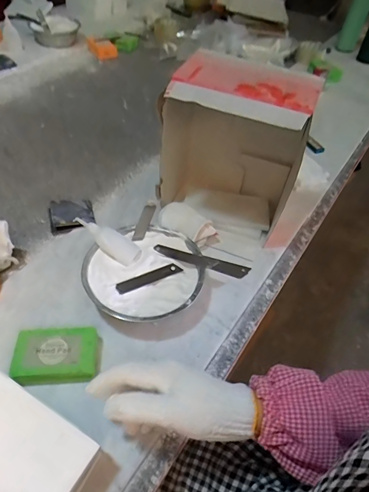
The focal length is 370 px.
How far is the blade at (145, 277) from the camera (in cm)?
50.3
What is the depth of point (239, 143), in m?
0.499
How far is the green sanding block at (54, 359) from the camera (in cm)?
44.6
